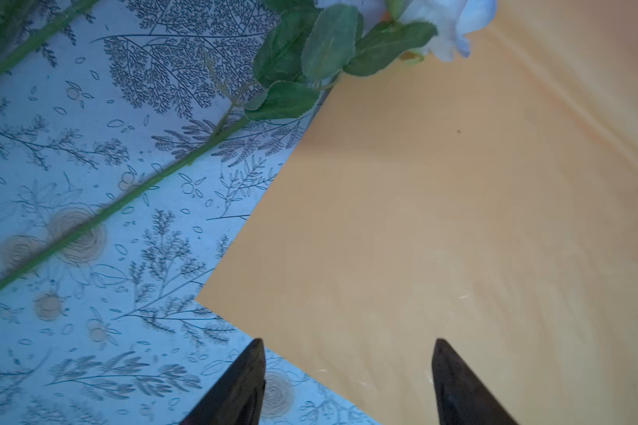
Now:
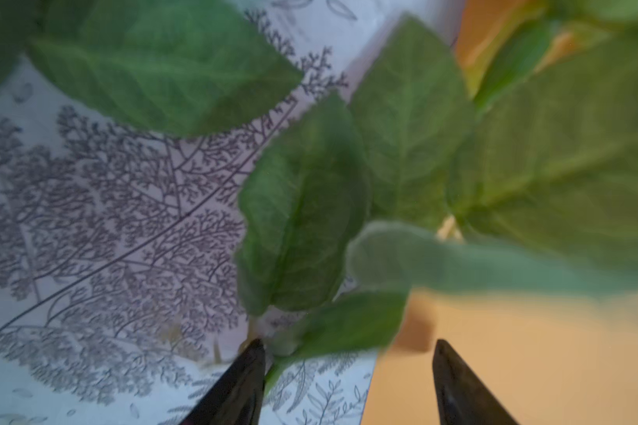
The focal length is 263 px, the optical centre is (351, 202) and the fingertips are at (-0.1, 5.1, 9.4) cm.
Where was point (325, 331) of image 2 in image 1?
[276, 105]
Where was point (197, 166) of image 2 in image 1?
[261, 20]
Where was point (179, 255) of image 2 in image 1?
[229, 50]
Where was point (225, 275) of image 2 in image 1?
[244, 71]
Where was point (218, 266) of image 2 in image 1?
[243, 65]
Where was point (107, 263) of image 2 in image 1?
[195, 35]
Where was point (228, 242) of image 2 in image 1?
[254, 56]
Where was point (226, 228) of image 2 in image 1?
[257, 50]
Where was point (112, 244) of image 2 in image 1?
[204, 28]
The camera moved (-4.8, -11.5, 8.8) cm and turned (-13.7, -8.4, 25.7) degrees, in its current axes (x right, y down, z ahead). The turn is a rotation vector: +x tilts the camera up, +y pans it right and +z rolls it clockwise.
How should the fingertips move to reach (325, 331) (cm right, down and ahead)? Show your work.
Same point in image 1: (276, 105)
Lens distortion: small, but non-square pixels can throw off triangulation
Depth ~ 9.2 cm
Right of the camera ~ -0.9 cm
Down from the camera ~ 4.2 cm
From the fingertips = (right, down, depth) - fingertips = (-0.9, 4.2, 9.2) - (-0.1, 5.1, 9.4) = (-0.8, -0.9, -0.2) cm
Between the fingers? yes
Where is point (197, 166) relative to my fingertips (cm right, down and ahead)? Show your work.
Same point in image 1: (261, 20)
Lens distortion: small, but non-square pixels can throw off triangulation
Depth ~ 7.5 cm
Right of the camera = (x - centre x) * depth / focal length = (197 - 351) * 7.5 / 263 = -4.4 cm
Down from the camera = (y - centre y) * depth / focal length = (166 - 202) * 7.5 / 263 = -1.0 cm
From the fingertips = (right, down, depth) - fingertips = (-4.4, -1.0, 7.5) - (-0.1, 5.1, 9.4) = (-4.3, -6.1, -1.9) cm
Between the fingers? no
